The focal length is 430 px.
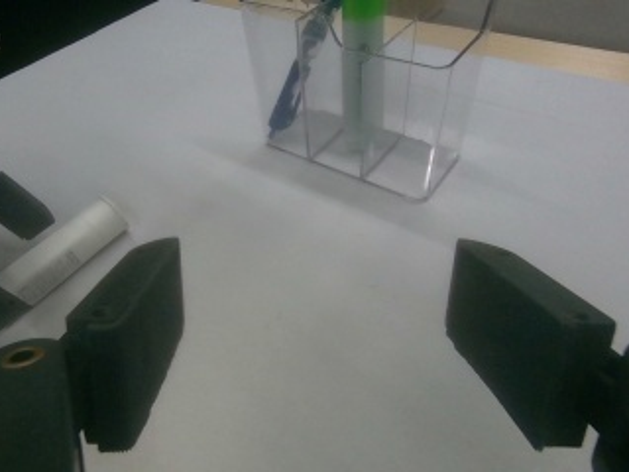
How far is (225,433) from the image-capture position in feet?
0.585

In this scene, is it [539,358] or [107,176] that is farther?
[107,176]

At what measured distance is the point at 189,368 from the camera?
0.652ft

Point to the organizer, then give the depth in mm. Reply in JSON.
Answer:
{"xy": [431, 148], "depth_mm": 235}

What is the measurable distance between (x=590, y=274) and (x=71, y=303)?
0.274 meters

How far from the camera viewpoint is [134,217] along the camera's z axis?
271 millimetres

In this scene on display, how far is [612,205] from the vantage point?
25.7 centimetres

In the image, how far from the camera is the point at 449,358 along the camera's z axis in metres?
0.198

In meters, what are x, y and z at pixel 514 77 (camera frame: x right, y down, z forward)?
(0.159, -0.127, 0.357)

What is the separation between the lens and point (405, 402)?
0.609ft

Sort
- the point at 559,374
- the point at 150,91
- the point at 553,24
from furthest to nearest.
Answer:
1. the point at 553,24
2. the point at 150,91
3. the point at 559,374

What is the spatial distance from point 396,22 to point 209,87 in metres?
0.189

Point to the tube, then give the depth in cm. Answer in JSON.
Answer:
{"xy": [61, 250], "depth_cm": 22.7}

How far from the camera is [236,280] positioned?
0.233 meters

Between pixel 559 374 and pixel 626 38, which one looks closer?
pixel 559 374

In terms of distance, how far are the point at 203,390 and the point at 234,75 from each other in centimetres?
29.8

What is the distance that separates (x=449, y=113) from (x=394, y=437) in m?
0.158

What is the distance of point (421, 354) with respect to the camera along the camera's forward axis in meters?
0.200

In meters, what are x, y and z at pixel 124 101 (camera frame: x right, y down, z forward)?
(-0.173, -0.122, 0.373)
